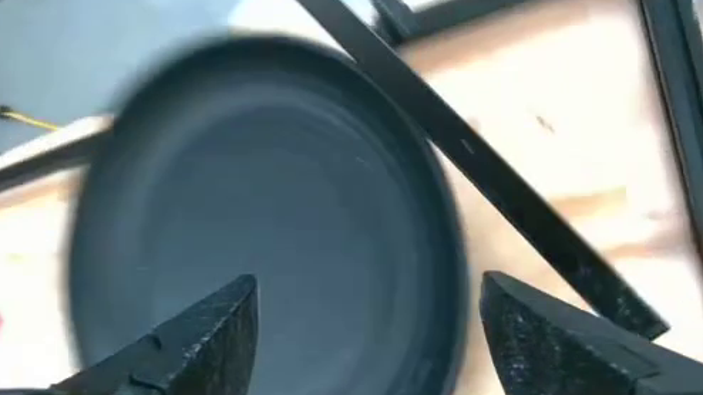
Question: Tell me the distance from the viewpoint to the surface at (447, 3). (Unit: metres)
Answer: 0.329 m

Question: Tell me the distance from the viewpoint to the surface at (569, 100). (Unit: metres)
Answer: 0.299 m

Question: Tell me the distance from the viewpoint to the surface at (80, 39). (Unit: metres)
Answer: 1.861 m

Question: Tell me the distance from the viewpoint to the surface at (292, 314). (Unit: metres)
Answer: 0.337 m

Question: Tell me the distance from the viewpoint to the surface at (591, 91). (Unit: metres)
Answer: 0.294 m

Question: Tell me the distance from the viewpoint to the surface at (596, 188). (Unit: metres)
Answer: 0.287 m

